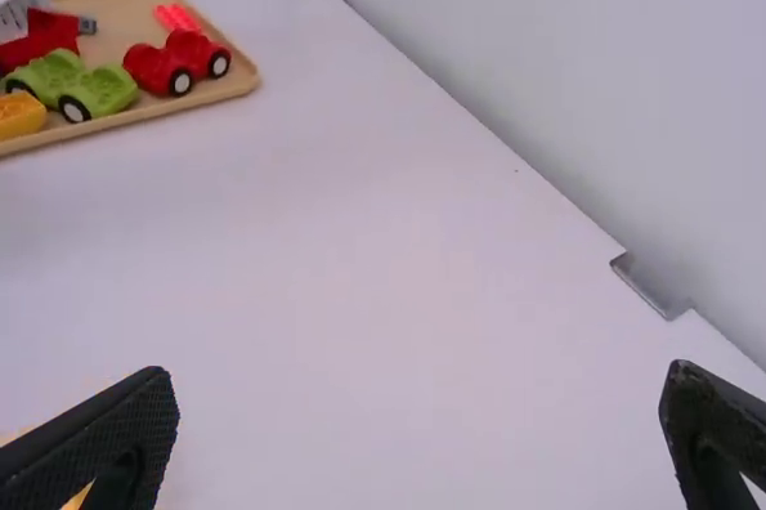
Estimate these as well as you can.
(1) Compared with the jaws, is the yellow block at (21,110) on the left or the right?
Solution: Left
(2) would 9 inches of forward travel leave the gripper short of the yellow block at (21,110)
Solution: Yep
